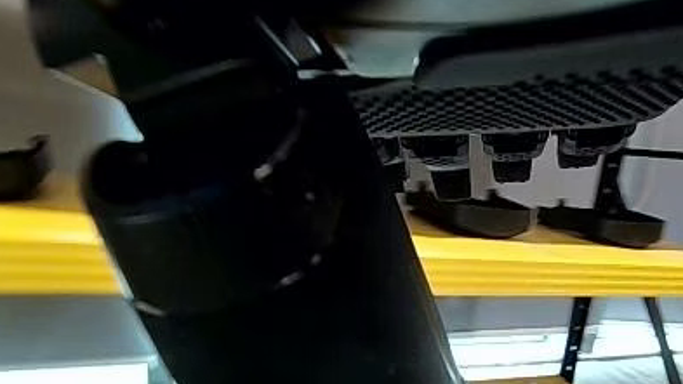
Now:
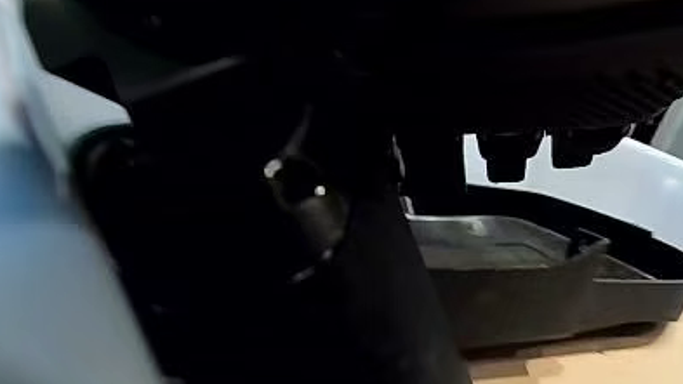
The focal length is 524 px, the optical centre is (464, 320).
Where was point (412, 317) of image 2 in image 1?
on the gripper
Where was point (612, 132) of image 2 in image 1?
on the gripper
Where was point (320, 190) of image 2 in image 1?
on the gripper
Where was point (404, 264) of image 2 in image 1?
on the gripper
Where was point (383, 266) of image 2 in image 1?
on the gripper
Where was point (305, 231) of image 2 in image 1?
on the gripper
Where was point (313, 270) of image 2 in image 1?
on the gripper
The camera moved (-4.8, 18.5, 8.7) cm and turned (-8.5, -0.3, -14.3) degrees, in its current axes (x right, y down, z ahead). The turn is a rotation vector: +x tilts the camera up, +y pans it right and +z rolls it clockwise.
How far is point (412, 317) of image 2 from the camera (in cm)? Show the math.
In image 1: it moves with the camera, so can't triangulate
Depth ≈ 7.4 cm
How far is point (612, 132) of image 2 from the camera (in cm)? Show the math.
In image 1: it moves with the camera, so can't triangulate
Depth ≈ 10.0 cm
